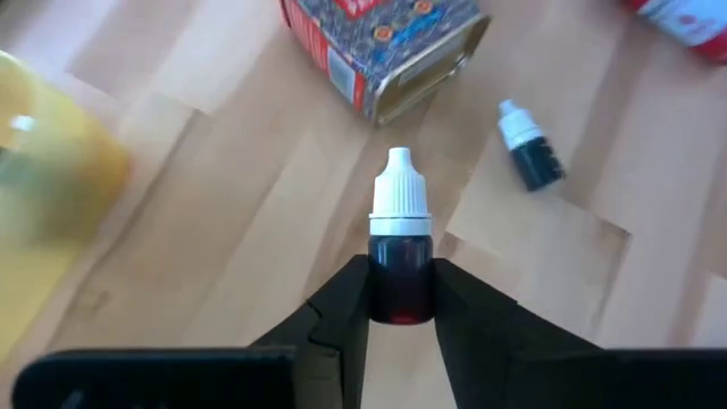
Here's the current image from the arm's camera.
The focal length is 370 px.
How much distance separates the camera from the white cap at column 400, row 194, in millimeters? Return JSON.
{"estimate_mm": 98}

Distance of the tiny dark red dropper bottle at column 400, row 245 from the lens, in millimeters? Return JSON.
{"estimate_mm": 97}

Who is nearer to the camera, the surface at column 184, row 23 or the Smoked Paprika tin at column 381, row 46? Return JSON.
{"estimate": "Smoked Paprika tin at column 381, row 46"}

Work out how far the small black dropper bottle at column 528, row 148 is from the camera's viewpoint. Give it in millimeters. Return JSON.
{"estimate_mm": 179}

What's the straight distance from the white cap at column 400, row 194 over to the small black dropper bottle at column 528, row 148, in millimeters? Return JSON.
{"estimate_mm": 110}

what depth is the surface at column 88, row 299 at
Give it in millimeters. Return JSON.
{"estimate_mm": 174}

